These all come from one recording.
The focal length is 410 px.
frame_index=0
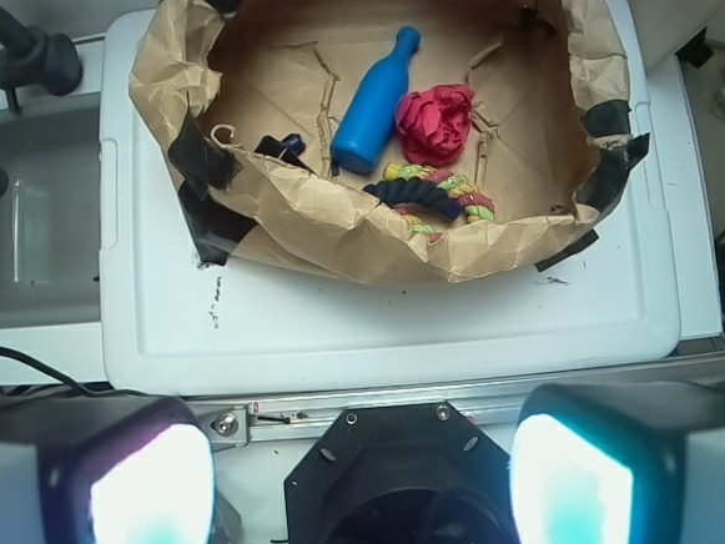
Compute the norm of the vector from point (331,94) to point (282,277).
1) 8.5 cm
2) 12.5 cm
2

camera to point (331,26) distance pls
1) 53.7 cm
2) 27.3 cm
2

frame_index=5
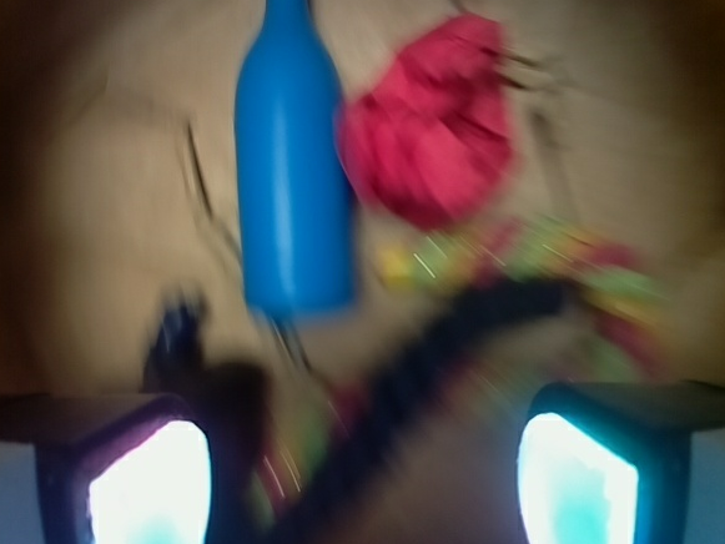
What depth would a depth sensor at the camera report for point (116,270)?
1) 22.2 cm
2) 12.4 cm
2

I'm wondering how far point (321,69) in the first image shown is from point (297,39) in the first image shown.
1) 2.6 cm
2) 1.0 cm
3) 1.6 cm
1

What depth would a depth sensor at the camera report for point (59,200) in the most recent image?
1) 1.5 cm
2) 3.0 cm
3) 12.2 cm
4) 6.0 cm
3

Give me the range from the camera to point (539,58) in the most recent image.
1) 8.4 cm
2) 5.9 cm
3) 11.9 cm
3

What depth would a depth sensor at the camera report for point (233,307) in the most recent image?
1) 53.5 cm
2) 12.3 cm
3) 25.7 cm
2

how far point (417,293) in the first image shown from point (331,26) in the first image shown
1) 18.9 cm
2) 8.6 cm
1

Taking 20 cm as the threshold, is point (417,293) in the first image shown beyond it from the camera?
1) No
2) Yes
2

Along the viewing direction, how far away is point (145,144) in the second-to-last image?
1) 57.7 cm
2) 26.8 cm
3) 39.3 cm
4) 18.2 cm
2

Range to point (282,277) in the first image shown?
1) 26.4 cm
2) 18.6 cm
1

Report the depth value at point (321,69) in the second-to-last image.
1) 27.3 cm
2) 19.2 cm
1

